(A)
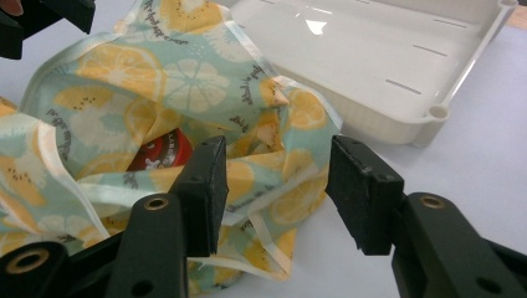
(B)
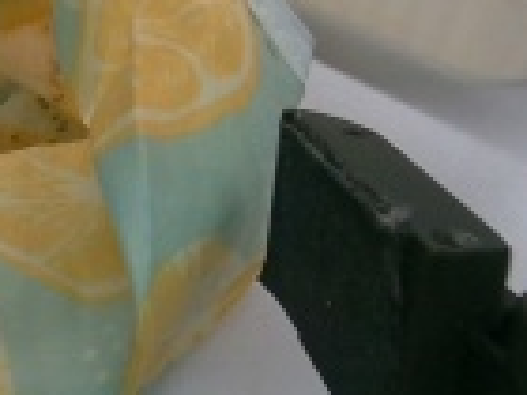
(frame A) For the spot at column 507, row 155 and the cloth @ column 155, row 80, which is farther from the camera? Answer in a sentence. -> I'd go with the spot at column 507, row 155.
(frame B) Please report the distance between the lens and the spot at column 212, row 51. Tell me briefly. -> Somewhere near 10.6 centimetres.
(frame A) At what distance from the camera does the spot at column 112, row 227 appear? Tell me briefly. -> Roughly 10.5 centimetres.
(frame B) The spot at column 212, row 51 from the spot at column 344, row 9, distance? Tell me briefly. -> Best guess: 11.8 centimetres.
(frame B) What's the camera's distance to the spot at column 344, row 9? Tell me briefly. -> Roughly 21.7 centimetres.
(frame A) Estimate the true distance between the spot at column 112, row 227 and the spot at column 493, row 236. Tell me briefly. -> About 23.3 centimetres, straight-line.
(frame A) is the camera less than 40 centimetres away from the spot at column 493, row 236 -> yes
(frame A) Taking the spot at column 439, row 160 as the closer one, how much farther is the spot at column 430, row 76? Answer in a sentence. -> My estimate is 4.7 centimetres.
